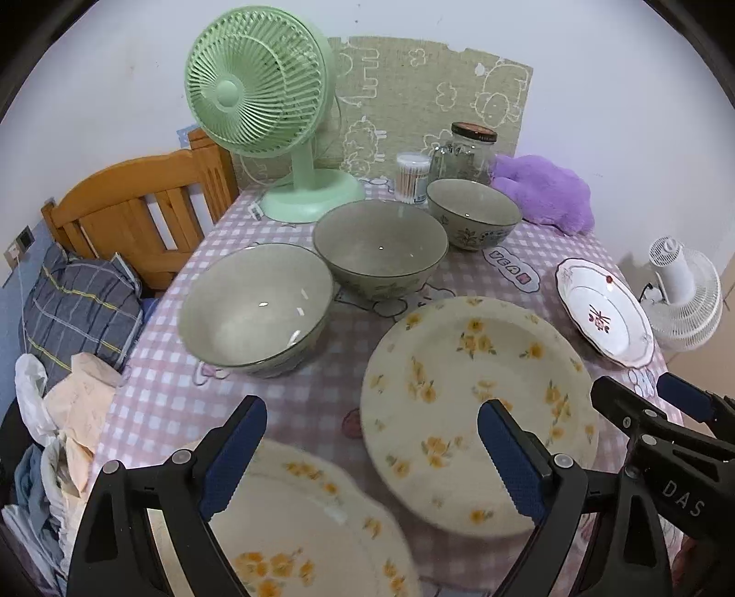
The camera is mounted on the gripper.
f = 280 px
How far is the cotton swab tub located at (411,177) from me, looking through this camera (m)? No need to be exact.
0.39 m.
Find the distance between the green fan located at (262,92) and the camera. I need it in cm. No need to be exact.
20 cm.
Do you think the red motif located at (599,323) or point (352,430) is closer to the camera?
Point (352,430).
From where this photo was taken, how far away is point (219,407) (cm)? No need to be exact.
21 cm.
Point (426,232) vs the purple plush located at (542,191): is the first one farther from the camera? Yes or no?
No.
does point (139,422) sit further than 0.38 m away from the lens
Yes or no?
No.
